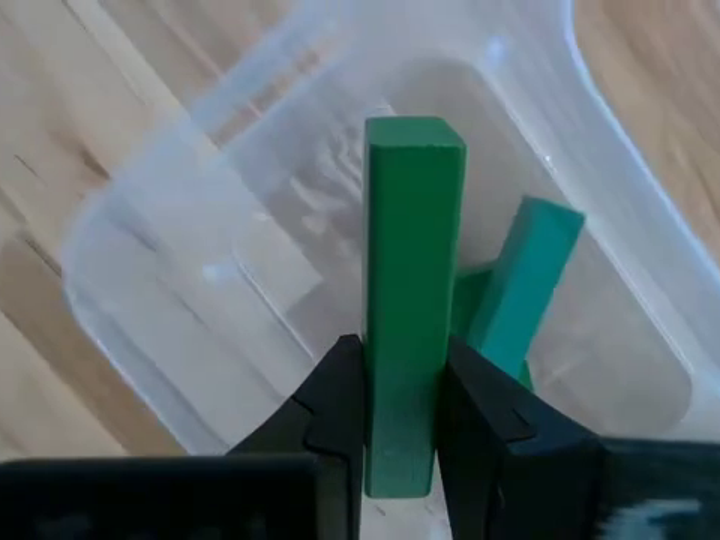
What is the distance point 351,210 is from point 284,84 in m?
0.057

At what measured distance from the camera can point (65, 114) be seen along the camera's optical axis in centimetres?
20.5

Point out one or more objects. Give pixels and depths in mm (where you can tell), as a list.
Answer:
- clear tray (173, 300)
- long green block (414, 285): 79 mm

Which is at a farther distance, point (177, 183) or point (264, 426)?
point (177, 183)

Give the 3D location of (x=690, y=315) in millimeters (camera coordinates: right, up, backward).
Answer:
(125, -17, -186)

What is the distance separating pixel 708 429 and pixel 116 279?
0.257 m

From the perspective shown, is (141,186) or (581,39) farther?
(141,186)

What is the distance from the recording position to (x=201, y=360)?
0.739ft

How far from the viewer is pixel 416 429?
3.49 inches

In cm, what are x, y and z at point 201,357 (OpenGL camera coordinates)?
(-7.4, -4.1, -22.5)

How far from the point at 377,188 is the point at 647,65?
0.156 m

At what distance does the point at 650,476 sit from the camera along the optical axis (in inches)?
1.42

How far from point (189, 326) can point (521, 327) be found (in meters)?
0.145

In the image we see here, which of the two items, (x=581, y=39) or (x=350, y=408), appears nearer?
(x=350, y=408)

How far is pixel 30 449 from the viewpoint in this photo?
0.813 feet

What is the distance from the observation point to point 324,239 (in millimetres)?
198

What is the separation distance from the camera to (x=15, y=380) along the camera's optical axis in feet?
0.782

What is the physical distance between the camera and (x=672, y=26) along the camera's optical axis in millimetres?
173
